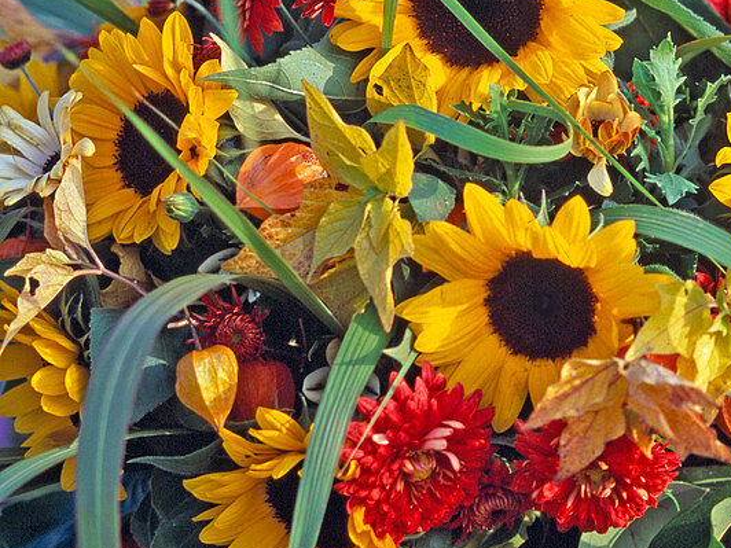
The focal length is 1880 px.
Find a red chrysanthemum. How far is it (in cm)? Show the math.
Position in the image: (415, 456)
Edges: (367, 522), (476, 390)
Span in pixels = sqrt((476 - 367)^2 + (522 - 390)^2) = 171 px
Real span: about 8.0 cm
Distance from the camera = focal length * real span / span in pixels = 1880 * 8.0 / 171 = 88.0 cm
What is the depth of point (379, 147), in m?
0.89
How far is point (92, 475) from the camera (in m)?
0.78
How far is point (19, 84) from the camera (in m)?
1.03
